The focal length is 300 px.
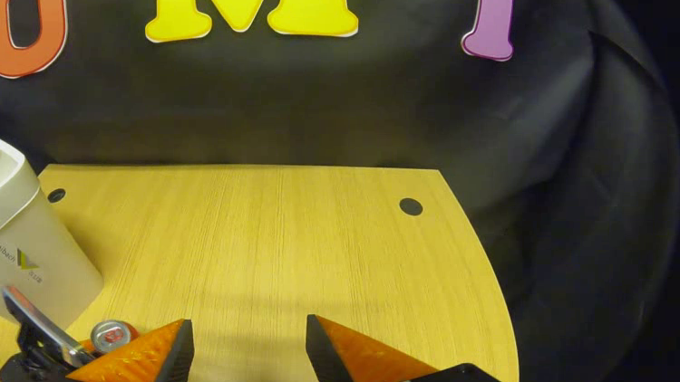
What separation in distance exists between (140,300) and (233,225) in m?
0.226

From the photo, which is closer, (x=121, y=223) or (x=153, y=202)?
(x=121, y=223)

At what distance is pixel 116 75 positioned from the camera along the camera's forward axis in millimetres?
384

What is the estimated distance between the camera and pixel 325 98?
0.532 m

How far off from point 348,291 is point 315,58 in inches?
17.46

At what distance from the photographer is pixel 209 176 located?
1.952ft

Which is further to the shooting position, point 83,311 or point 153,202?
point 153,202

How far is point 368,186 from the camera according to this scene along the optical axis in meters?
0.659

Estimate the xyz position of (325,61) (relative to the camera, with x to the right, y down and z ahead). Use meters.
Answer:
(-0.010, -0.258, 0.472)

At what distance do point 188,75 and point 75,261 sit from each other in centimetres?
40.5

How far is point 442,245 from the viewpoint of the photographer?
0.559 m

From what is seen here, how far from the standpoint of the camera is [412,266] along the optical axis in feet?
1.660

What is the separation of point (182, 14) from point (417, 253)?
63.1cm

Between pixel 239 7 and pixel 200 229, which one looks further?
pixel 200 229

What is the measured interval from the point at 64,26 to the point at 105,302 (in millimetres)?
589

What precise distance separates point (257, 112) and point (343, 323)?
451 millimetres

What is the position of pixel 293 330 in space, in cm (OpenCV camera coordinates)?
(-5.3, 22.8, 37.4)

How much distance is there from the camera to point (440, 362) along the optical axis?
36.7cm

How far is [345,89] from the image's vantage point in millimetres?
523

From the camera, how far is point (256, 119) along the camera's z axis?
54.3 cm

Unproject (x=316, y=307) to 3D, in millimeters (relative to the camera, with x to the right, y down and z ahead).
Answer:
(-25, 199, 413)
